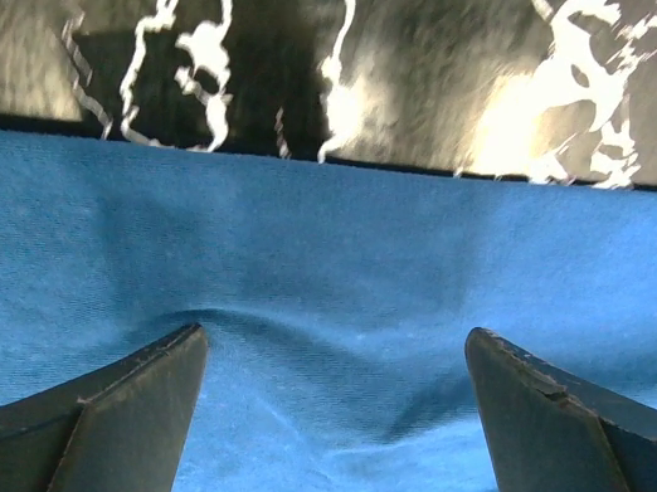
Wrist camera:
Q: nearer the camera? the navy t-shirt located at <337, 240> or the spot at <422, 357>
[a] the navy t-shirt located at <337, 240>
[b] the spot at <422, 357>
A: a
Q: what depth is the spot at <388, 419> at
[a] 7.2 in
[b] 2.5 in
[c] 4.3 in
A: a
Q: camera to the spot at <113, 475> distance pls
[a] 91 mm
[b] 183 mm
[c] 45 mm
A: a
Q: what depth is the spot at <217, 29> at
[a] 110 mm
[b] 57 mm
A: a
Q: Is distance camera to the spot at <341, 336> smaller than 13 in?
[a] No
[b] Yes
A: b
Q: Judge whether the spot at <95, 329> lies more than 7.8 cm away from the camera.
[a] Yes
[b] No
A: a
